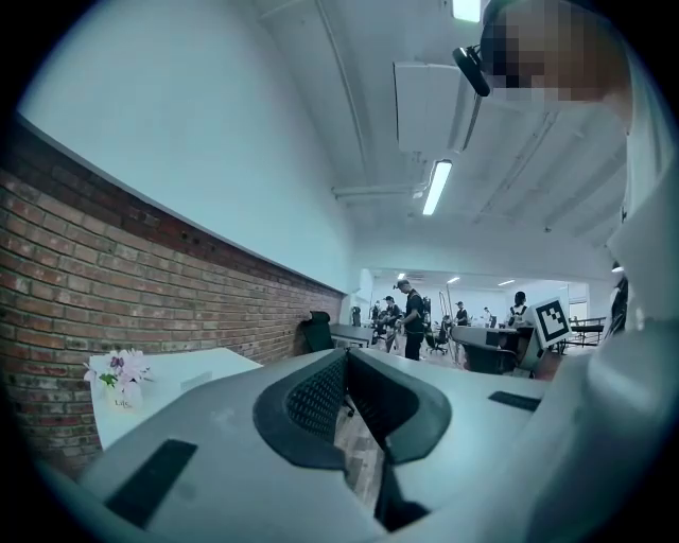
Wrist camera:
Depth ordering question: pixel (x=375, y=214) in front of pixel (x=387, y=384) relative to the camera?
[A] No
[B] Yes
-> [A]
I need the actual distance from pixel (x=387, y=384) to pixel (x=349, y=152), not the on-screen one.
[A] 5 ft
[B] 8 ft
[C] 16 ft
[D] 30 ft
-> [B]
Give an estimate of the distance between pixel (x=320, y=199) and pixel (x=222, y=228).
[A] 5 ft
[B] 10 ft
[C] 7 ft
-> [A]
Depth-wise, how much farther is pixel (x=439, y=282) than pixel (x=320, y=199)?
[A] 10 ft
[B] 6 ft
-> [A]
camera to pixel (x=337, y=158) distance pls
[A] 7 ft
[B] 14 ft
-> [A]
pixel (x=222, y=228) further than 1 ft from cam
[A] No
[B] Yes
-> [B]
